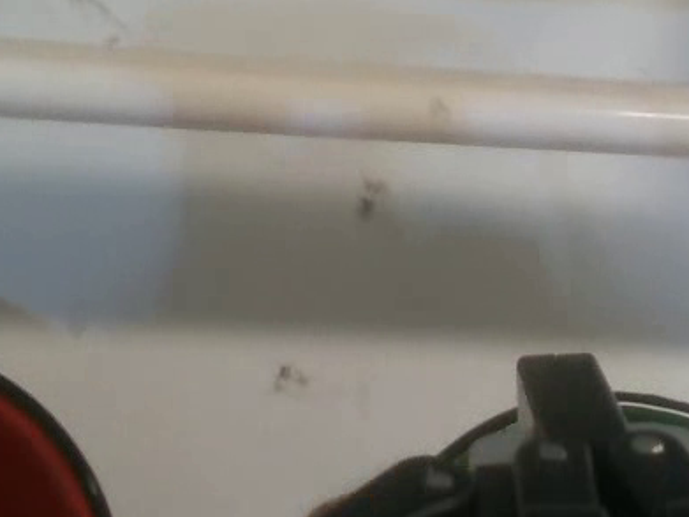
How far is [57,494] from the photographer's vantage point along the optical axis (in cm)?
27.4

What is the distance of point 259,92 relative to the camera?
25.5 cm

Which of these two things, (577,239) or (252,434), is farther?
(577,239)

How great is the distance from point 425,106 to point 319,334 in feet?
0.400

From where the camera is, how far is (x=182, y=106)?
0.837ft

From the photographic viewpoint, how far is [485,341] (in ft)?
1.187

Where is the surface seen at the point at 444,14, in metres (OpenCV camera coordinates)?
(0.040, -0.097, 0.422)

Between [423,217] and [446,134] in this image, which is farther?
[423,217]

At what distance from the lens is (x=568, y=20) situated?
426 millimetres

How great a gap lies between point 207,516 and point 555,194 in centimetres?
16.8

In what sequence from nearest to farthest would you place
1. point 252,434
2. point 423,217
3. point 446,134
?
point 446,134
point 252,434
point 423,217

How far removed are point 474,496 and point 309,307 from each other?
0.232 metres

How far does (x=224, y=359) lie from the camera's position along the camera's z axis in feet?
1.153

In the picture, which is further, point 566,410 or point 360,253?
point 360,253

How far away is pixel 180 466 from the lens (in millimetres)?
335

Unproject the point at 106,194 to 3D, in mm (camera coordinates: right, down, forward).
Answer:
(-83, -22, 373)

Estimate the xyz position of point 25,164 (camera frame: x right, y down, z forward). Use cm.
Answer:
(-11.1, -3.3, 37.6)

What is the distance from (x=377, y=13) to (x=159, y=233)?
0.128 meters

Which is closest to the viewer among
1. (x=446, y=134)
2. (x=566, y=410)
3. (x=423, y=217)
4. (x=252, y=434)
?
(x=566, y=410)

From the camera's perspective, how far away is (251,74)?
0.257 m

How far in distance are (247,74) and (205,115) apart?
14 mm

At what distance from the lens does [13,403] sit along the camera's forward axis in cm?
27.8

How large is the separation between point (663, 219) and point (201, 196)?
0.549 feet
